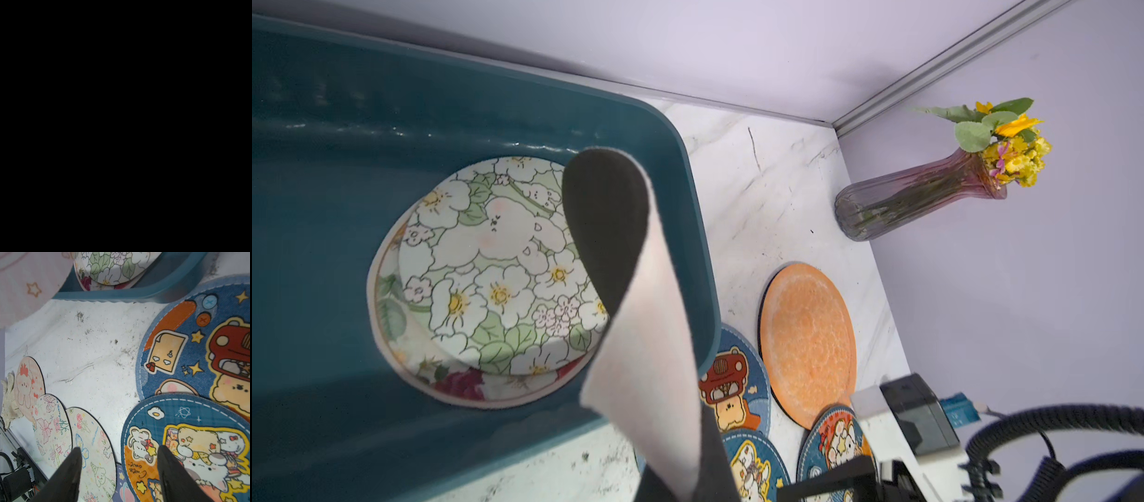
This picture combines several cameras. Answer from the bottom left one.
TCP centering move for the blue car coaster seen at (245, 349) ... Right 12.3 centimetres, up 4.8 centimetres
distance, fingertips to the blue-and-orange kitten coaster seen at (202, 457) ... 12.7 centimetres
